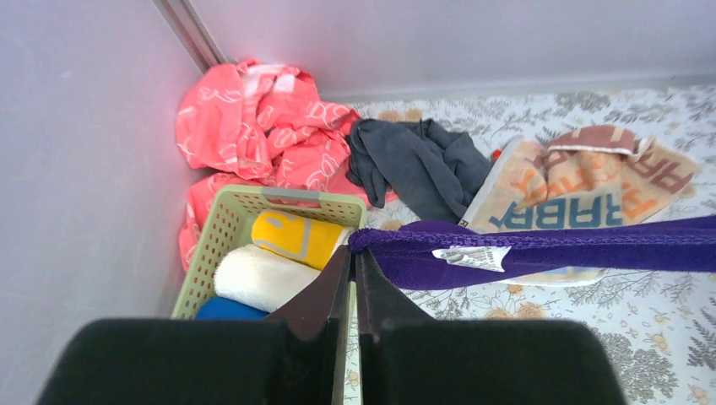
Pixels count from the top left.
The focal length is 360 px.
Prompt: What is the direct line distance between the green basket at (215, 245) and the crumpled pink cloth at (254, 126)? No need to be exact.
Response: Around 7in.

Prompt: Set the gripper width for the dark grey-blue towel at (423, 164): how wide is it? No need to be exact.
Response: Around 8in.

